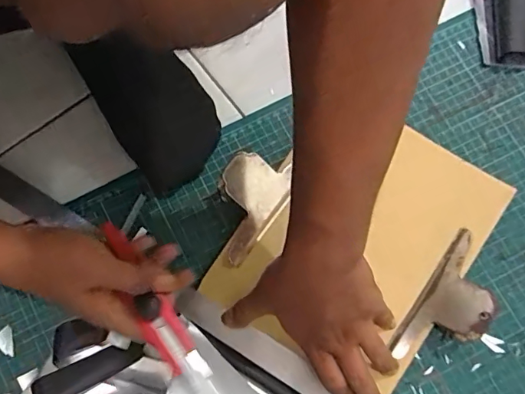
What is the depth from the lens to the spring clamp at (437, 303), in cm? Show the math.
Edges: (471, 231), (392, 354)
True size across the line of sight ~ 13.0 cm
Size in pixels = sqrt((471 - 392)**2 + (354 - 231)**2) = 146 px
Focal length ~ 470 px
Depth = focal length * true size / size in pixels = 470 * 13.0 / 146 = 41.8 cm
